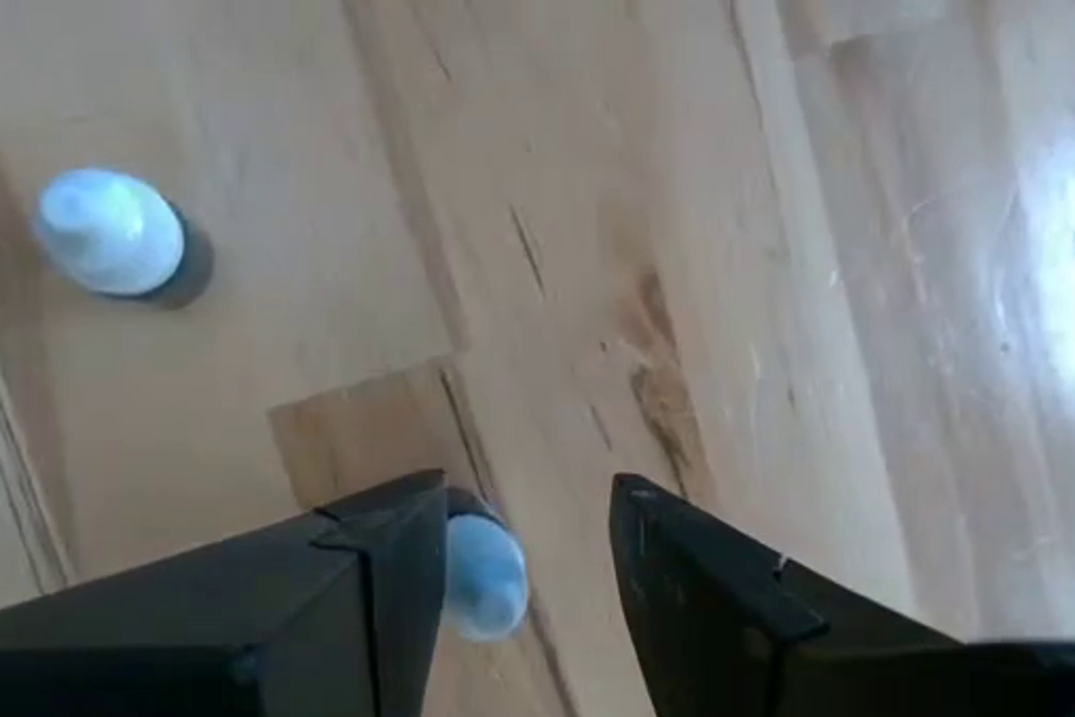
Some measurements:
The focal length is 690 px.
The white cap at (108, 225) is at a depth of 3.6 in.
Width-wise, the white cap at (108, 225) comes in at 0.8 in.
